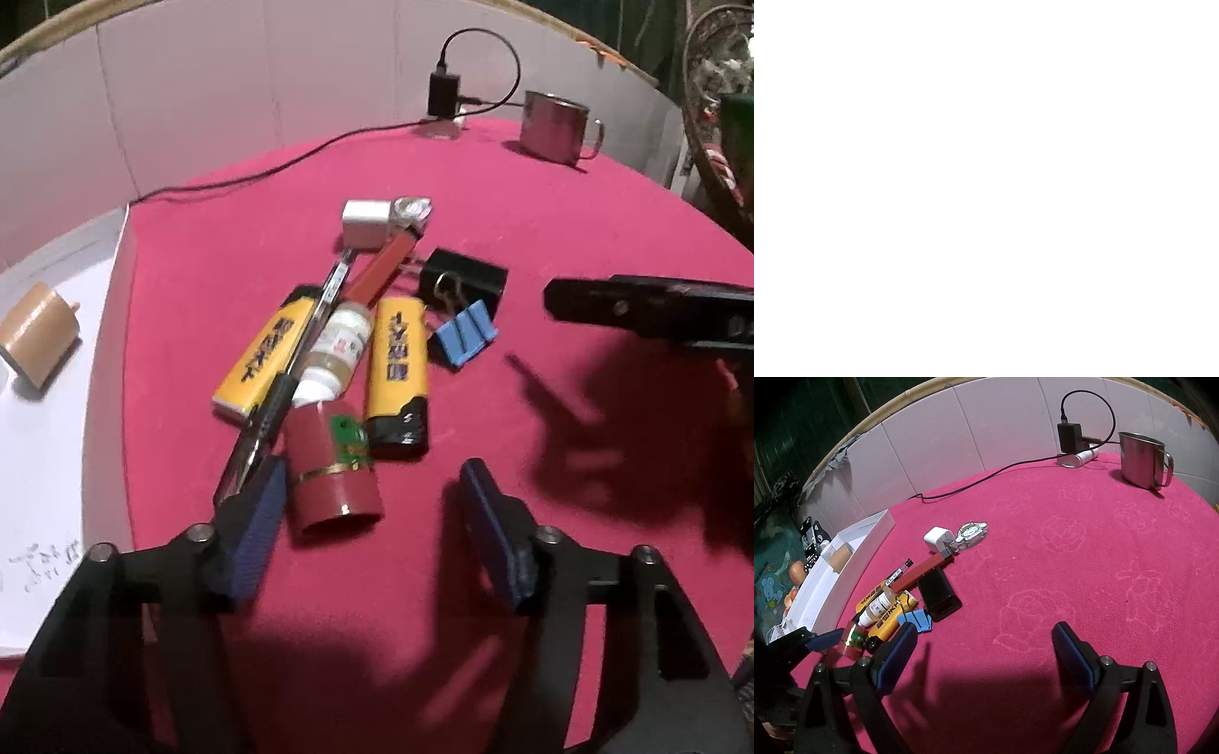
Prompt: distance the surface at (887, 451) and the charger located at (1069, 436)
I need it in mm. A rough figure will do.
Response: Roughly 423 millimetres in a straight line.

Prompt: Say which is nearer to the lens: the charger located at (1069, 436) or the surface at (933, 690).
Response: Going with the surface at (933, 690).

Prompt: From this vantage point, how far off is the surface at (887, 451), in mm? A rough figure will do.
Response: About 328 millimetres from the camera.

